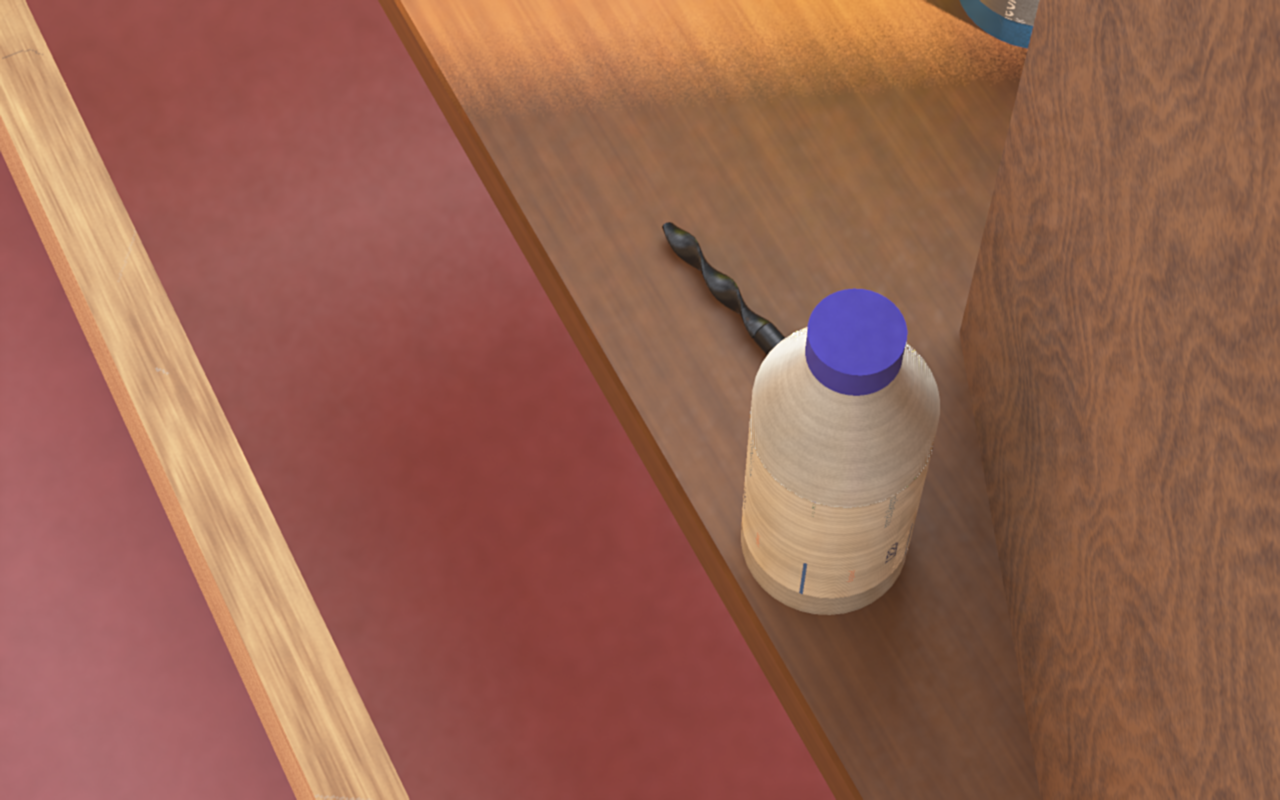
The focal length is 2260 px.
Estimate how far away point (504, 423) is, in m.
1.858
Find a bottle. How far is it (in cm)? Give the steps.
Location: (837, 456)
Endpoints: (749, 431), (926, 471)
Apparent size = √((926 − 749)² + (471 − 431)²) = 181 px
Actual size ≈ 5.8 cm
Depth = focal length × actual size / apparent size = 2260 × 5.8 / 181 = 72.4 cm
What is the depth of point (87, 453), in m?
1.847
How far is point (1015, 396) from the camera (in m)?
0.754
